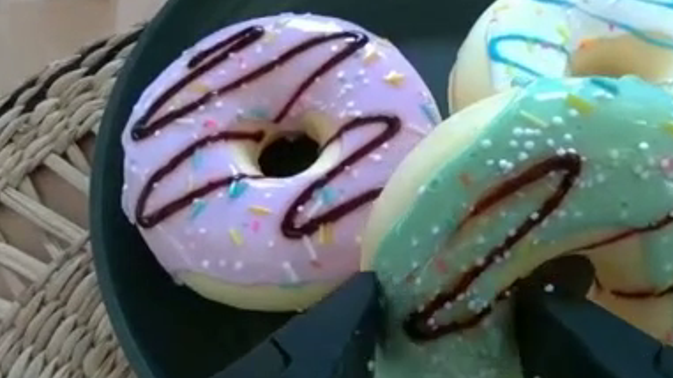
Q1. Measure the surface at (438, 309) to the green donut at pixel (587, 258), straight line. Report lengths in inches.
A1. 1.0

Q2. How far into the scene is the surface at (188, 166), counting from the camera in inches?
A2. 5.6

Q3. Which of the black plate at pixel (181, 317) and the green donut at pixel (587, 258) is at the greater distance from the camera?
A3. black plate

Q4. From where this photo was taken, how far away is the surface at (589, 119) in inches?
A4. 3.4

